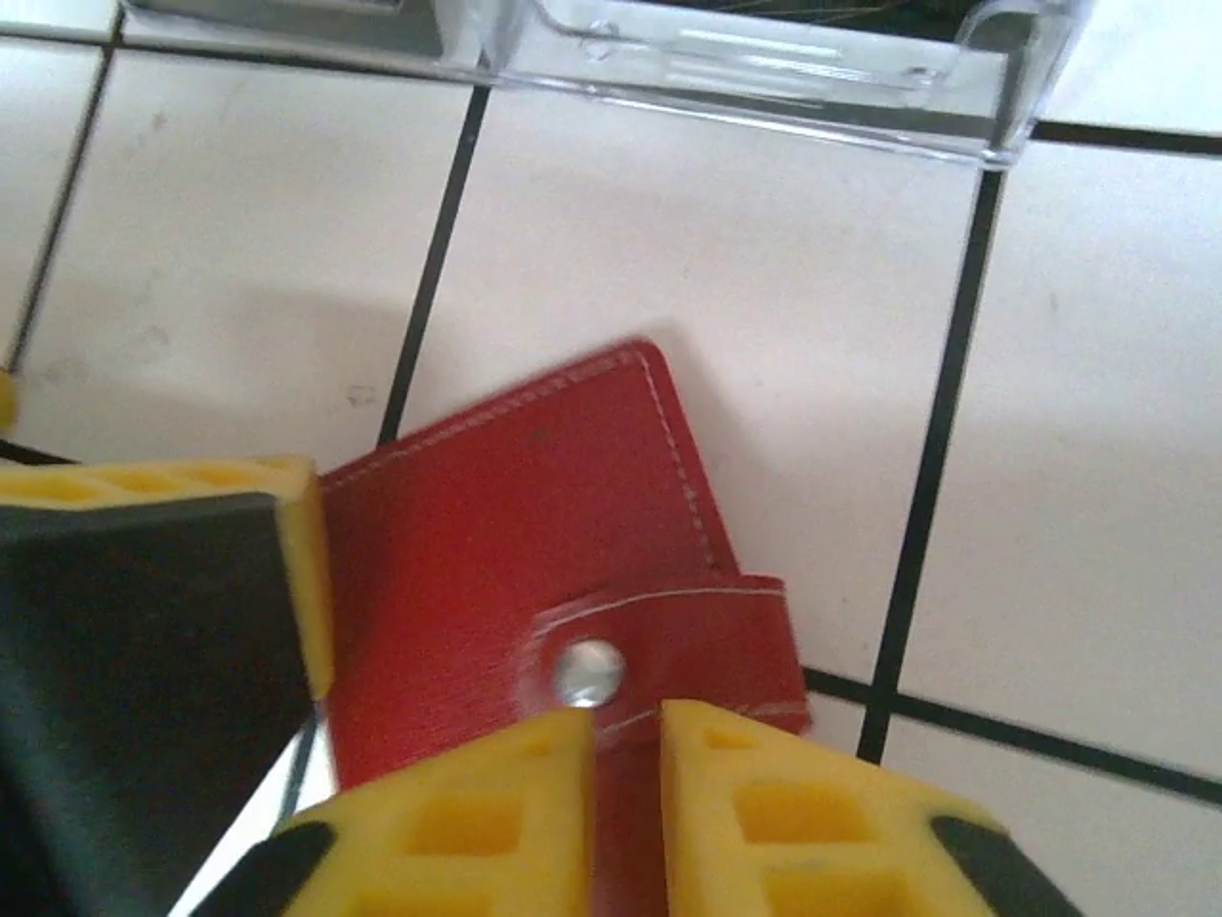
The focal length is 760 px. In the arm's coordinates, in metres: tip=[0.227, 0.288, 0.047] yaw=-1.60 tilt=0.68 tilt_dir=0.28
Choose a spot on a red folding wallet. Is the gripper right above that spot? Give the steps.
Red folding wallet: at (545, 520)
Spot straight below the gripper: (663, 716)
Gap right in the image ~ -0.020 m
Gap up in the image ~ 0.031 m
Image right, in the arm's axes = (cos(yaw), sin(yaw)) = (cos(-1.60), sin(-1.60)) = (-0.029, -1.000)
Image up, in the arm's axes = (-sin(yaw), cos(yaw)) = (1.000, -0.029)
Move = gap right * image right + gap up * image up = -0.020 * (-0.029, -1.000) + 0.031 * (1.000, -0.029) = (0.032, 0.019) m
Target = tip + move = (0.227, 0.288) + (0.032, 0.019) = (0.259, 0.307) m
Length of the move = sqrt(0.032**2 + 0.019**2) = 0.037 m
Lined up (within 0.02 m)? 0.037 >= 0.02, so no
